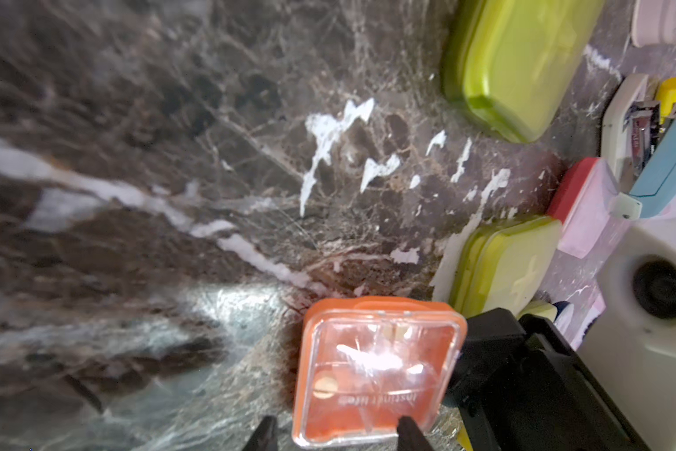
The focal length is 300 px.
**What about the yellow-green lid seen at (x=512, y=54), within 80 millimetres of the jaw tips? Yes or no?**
no

